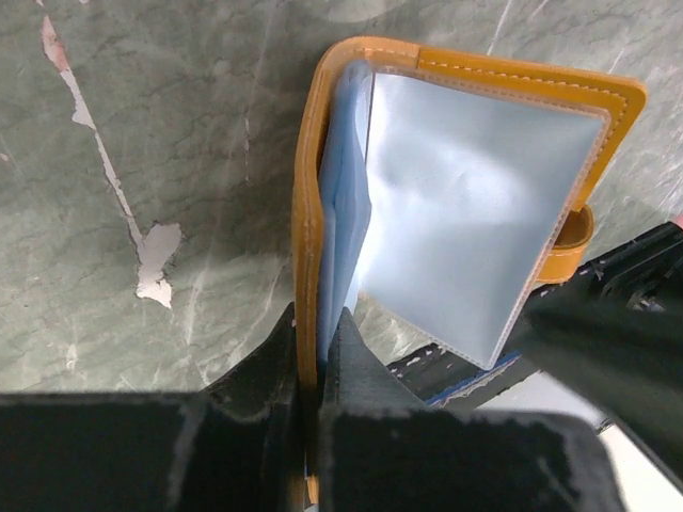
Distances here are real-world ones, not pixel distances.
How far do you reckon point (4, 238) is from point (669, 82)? 27.5 cm
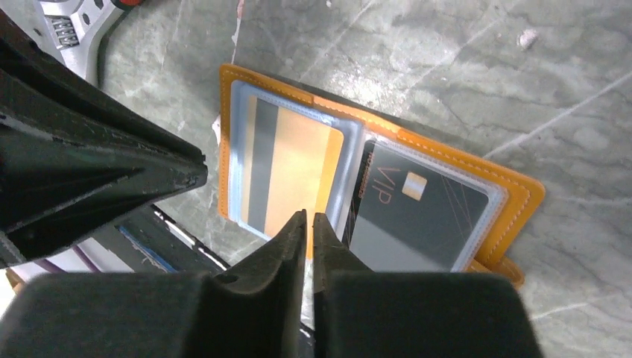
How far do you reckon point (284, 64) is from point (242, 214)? 9.7 cm
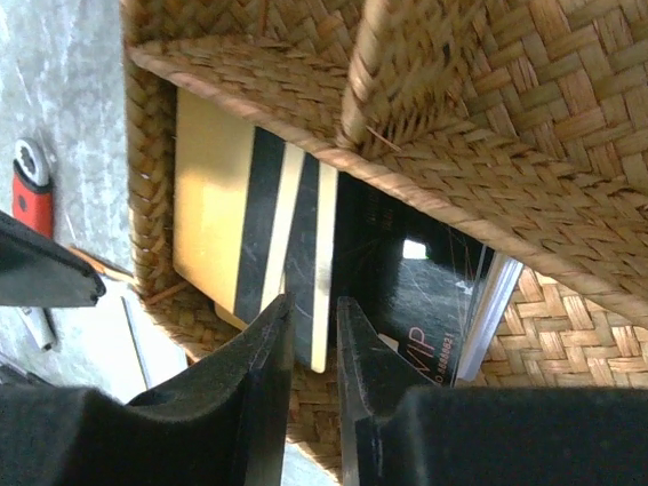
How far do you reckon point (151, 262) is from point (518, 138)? 13.9 cm
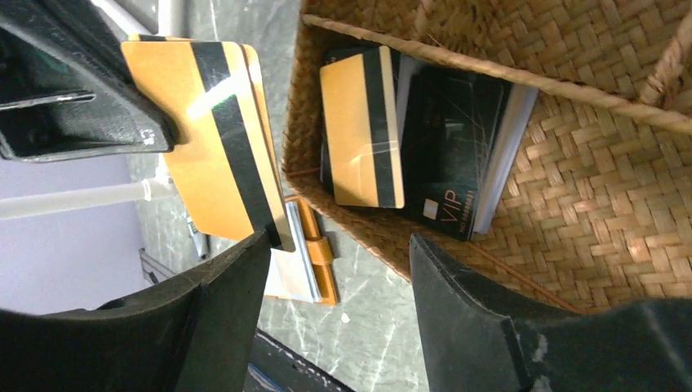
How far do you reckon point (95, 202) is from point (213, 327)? 50.3 cm
